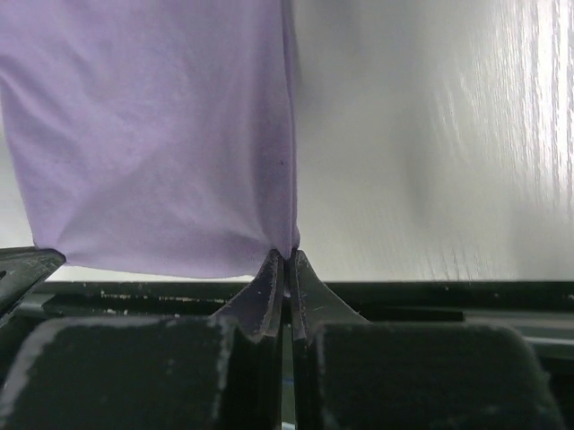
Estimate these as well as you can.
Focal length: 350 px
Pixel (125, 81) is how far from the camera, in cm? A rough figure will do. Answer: 20 cm
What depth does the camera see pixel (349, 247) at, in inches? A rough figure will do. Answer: 8 in
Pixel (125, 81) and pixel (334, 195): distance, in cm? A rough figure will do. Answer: 14 cm
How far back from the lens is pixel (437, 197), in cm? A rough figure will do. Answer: 17 cm
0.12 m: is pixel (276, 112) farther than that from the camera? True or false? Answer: true
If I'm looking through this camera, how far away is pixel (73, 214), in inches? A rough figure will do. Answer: 10 in
